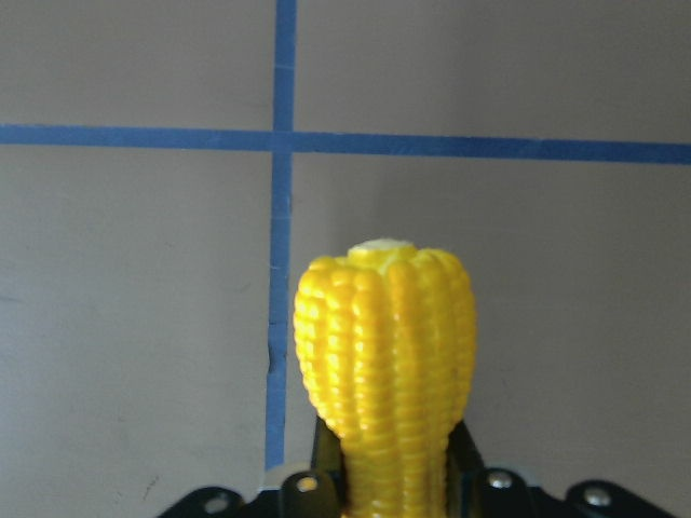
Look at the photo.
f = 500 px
[request] Check whether pixel (151, 66) lies at a greater depth than pixel (412, 270).
[reply] yes
[request] What's the depth to pixel (656, 319)?
[reply] approx. 0.246 meters
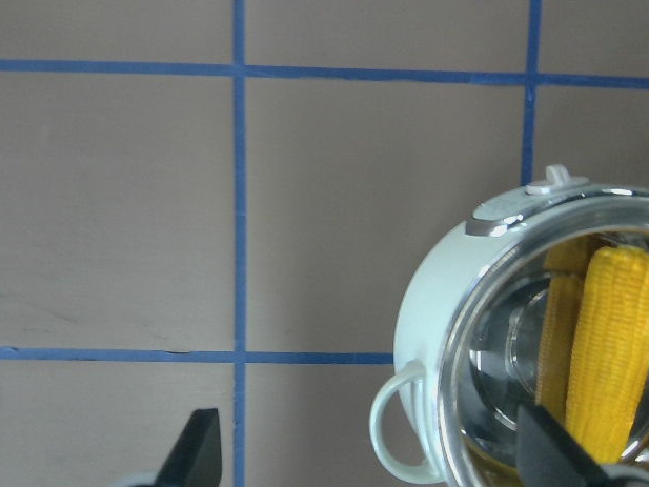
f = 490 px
[request] What's the depth to pixel (328, 230)?
[reply] approx. 0.410 meters
